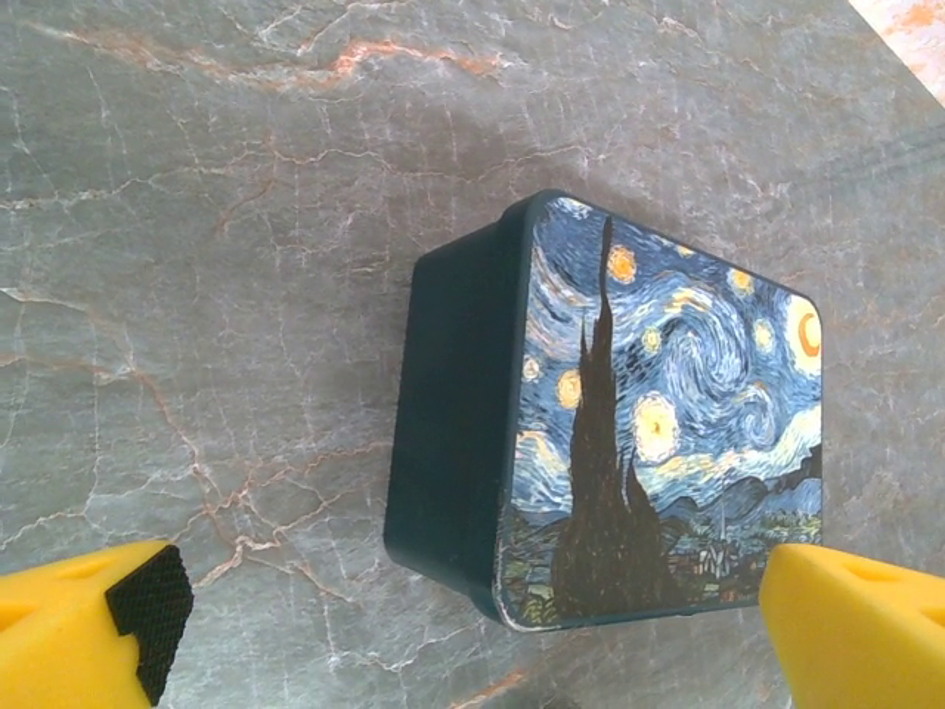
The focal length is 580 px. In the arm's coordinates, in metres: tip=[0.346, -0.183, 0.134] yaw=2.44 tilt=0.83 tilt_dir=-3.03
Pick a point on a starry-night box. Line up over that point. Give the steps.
Starry-night box: at (609, 432)
Going straight down, the gripper lands at: (259, 498)
Offset right in the image ~ 0.084 m
Offset up in the image ~ 0.020 m
Image right, in the arm's axes = (cos(yaw), sin(yaw)) = (cos(2.44), sin(2.44)) = (-0.764, 0.645)
Image up, in the arm's axes = (-sin(yaw), cos(yaw)) = (-0.645, -0.764)
Move = offset right * image right + offset up * image up = 0.084 * (-0.764, 0.645) + 0.020 * (-0.645, -0.764) = (-0.077, 0.039) m
New position = tip + move = (0.346, -0.183) + (-0.077, 0.039) = (0.269, -0.144) m
Length of the move = sqrt((-0.077)**2 + 0.039**2) = 0.086 m
Lined up before the move (within 0.02 m)? 0.086 >= 0.02, so no
